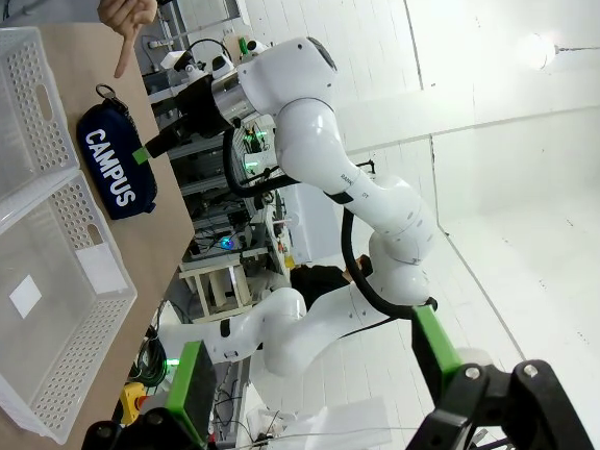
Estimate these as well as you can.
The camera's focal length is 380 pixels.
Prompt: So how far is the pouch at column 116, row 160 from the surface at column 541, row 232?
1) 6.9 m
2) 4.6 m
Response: 2

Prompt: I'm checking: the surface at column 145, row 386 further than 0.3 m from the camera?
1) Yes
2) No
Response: 1

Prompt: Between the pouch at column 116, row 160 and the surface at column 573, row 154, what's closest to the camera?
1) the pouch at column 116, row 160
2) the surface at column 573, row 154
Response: 1

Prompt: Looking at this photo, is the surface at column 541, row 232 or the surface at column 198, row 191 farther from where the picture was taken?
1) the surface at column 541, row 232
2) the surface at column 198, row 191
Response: 1

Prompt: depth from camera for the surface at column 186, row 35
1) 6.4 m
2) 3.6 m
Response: 2

